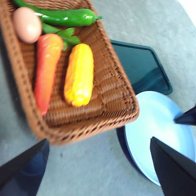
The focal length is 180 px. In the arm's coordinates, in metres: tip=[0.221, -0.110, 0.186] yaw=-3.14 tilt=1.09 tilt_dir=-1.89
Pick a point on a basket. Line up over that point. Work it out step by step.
Basket: at (16, 65)
Going straight down, the gripper lands at: (32, 191)
Error right in the picture ≈ -0.068 m
Error up in the picture ≈ 0.126 m
Picture right, in the arm's axes = (cos(yaw), sin(yaw)) = (cos(-3.14), sin(-3.14)) = (-1.000, -0.002)
Picture up, in the arm's axes = (-sin(yaw), cos(yaw)) = (0.002, -1.000)
Move = error right × picture right + error up × picture up = -0.068 × (-1.000, -0.002) + 0.126 × (0.002, -1.000) = (0.068, -0.126) m
Target = tip + move = (0.221, -0.110) + (0.068, -0.126) = (0.289, -0.236) m
Length of the move = √(0.068² + (-0.126)²) = 0.143 m
Lined up before moving (within 0.02 m)? 0.143 ≥ 0.02, so no
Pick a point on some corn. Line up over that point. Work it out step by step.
Corn: at (78, 74)
Going straight down, the gripper lands at: (32, 191)
Error right in the picture ≈ 0.021 m
Error up in the picture ≈ 0.162 m
Picture right, in the arm's axes = (cos(yaw), sin(yaw)) = (cos(-3.14), sin(-3.14)) = (-1.000, -0.002)
Picture up, in the arm's axes = (-sin(yaw), cos(yaw)) = (0.002, -1.000)
Move = error right × picture right + error up × picture up = 0.021 × (-1.000, -0.002) + 0.162 × (0.002, -1.000) = (-0.021, -0.162) m
Target = tip + move = (0.221, -0.110) + (-0.021, -0.162) = (0.200, -0.272) m
Length of the move = √((-0.021)² + (-0.162)²) = 0.163 m
Lined up before moving (within 0.02 m)? 0.163 ≥ 0.02, so no
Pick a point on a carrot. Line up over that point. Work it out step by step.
Carrot: at (46, 67)
Going straight down, the gripper lands at: (32, 191)
Error right in the picture ≈ -0.029 m (measured in the arm's xy plane; from this camera angle, the point appears right of the landing spot)
Error up in the picture ≈ 0.163 m
Picture right, in the arm's axes = (cos(yaw), sin(yaw)) = (cos(-3.14), sin(-3.14)) = (-1.000, -0.002)
Picture up, in the arm's axes = (-sin(yaw), cos(yaw)) = (0.002, -1.000)
Move = error right × picture right + error up × picture up = -0.029 × (-1.000, -0.002) + 0.163 × (0.002, -1.000) = (0.029, -0.163) m
Target = tip + move = (0.221, -0.110) + (0.029, -0.163) = (0.250, -0.273) m
Length of the move = √(0.029² + (-0.163)²) = 0.166 m
Lined up before moving (within 0.02 m)? 0.166 ≥ 0.02, so no
